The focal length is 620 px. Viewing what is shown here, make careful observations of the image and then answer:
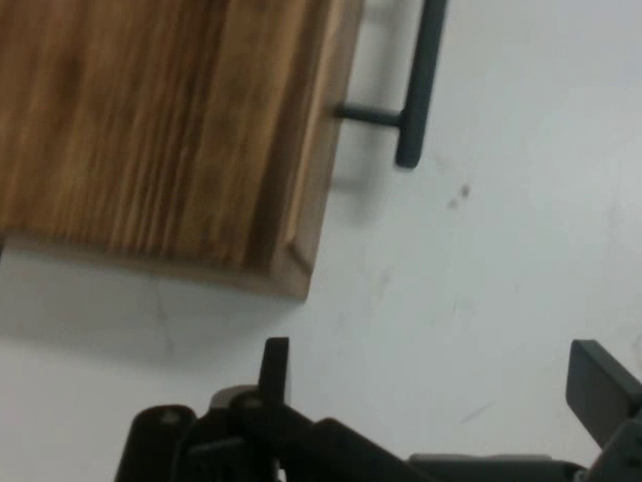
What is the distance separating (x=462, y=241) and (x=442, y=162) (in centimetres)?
5.9

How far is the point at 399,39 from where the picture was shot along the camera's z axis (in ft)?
1.525

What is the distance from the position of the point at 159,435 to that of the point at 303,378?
1.049ft

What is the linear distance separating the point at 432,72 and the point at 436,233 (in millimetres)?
110

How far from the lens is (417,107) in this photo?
0.385 m

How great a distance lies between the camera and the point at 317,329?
1.417 feet

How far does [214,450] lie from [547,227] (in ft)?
1.176

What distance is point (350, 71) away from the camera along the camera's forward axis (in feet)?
1.481

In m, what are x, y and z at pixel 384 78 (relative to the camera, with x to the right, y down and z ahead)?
(0.047, -0.120, 0.462)

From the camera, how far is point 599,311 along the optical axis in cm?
41.5

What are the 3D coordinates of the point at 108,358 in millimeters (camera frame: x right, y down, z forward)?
(-150, 82, 443)

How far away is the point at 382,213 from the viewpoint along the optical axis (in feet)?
1.450

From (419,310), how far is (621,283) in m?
0.133

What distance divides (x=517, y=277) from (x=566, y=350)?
0.185 ft

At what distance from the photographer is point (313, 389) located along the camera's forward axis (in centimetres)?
42.5

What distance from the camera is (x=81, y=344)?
0.447 metres

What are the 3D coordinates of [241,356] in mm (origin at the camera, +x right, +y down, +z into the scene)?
(-55, 80, 434)

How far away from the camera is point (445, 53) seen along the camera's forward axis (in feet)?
1.508
